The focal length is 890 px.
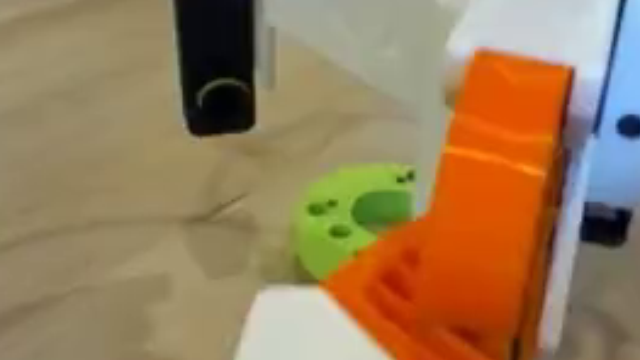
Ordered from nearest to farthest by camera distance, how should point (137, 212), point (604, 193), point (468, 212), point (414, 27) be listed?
point (468, 212)
point (604, 193)
point (414, 27)
point (137, 212)

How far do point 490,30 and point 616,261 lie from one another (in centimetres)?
28.6

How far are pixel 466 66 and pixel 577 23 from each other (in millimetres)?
30

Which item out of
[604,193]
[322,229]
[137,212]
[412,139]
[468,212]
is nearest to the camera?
[468,212]

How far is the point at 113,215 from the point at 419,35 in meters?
0.23

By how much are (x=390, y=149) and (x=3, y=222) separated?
19.4 centimetres

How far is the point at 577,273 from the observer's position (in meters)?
0.42

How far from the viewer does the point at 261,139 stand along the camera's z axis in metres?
0.50

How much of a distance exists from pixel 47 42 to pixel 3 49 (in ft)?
0.08

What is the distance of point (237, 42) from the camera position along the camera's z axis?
1.075 ft

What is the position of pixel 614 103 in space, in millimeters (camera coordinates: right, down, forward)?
(74, -20, 216)

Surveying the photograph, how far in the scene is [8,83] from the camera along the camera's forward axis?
1.756ft

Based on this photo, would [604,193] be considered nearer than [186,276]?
Yes

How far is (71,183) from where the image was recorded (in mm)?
463

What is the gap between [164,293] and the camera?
1.319 ft

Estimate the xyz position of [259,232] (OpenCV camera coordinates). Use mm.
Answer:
(-28, 25, 436)

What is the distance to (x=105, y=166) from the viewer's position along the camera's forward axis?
1.562 ft

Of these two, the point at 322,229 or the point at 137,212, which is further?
the point at 137,212

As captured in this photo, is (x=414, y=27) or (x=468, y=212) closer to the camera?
(x=468, y=212)

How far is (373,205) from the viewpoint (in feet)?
1.42

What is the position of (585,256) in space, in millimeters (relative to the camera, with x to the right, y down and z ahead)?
(132, 39, 429)

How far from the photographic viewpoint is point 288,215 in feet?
1.48
